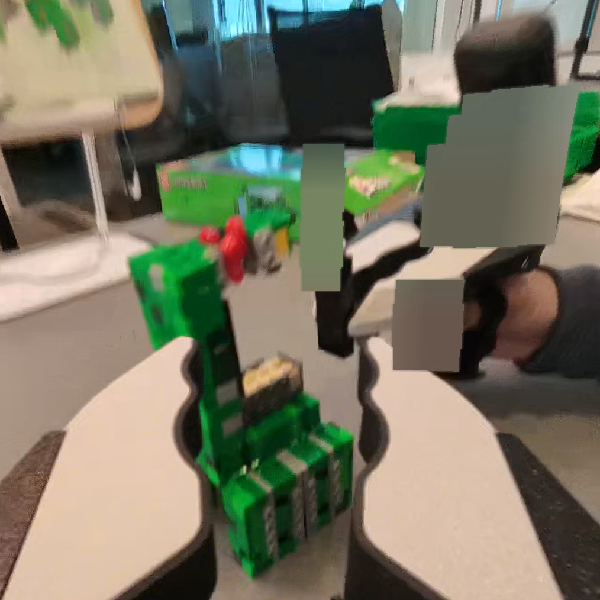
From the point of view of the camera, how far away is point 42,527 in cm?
6.6

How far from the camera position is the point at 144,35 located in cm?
58.0

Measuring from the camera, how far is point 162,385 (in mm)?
103

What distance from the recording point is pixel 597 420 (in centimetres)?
29.8

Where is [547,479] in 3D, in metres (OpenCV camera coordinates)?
(0.043, 0.032, 0.080)

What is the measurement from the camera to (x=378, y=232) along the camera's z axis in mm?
278

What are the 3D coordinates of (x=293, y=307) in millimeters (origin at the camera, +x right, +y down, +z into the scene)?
(-7, 12, 460)

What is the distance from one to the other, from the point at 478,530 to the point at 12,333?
46.9 centimetres

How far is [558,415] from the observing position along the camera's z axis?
0.303m

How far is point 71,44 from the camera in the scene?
521 millimetres

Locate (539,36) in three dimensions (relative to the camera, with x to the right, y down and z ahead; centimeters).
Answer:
(10.6, -11.3, 24.0)

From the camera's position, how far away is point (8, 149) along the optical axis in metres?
3.565

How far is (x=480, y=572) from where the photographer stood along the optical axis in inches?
2.47
